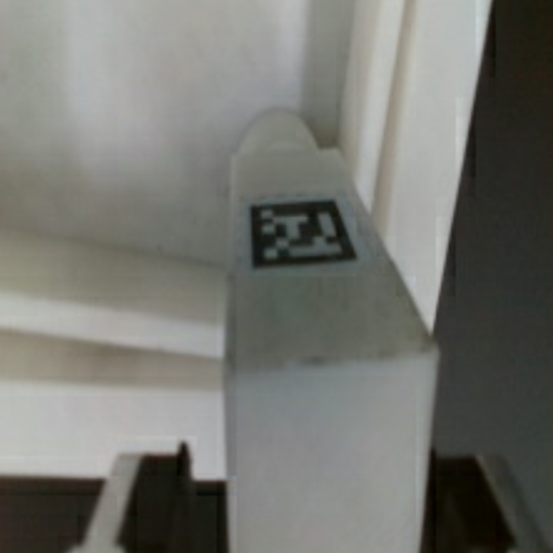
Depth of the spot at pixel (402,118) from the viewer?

around 11.0 cm

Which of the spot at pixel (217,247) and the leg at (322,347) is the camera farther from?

the spot at pixel (217,247)

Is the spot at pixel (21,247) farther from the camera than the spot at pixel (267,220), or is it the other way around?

the spot at pixel (21,247)

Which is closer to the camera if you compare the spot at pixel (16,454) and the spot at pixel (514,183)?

the spot at pixel (16,454)

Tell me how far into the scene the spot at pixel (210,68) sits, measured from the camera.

around 12.8 cm

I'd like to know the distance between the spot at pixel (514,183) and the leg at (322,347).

around 13.1 cm

